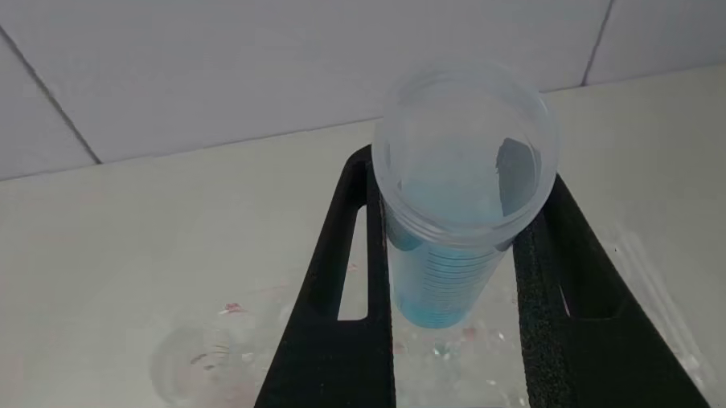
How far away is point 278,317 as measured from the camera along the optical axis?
0.340m

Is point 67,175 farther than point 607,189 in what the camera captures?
Yes

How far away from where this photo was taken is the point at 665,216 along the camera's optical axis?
35.9 centimetres

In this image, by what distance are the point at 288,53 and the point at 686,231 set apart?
30.6 cm

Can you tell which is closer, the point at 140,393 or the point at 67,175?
the point at 140,393

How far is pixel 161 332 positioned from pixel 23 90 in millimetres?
179

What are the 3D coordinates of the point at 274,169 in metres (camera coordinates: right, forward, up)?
(-0.067, 0.408, 0.028)

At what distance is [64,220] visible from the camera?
0.395m

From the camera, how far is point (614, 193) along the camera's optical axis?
1.221 ft

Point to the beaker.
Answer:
[196, 373]

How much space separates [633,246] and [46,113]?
16.22 inches

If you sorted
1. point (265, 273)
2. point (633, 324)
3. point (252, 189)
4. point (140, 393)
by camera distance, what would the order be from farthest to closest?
point (252, 189)
point (265, 273)
point (140, 393)
point (633, 324)

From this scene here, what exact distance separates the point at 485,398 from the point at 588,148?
8.46 inches

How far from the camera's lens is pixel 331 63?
1.201ft

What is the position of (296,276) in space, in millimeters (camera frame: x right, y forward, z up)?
(-44, 355, -48)

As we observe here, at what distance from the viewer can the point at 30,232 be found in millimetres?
391

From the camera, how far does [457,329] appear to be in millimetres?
323

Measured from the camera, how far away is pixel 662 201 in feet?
1.200
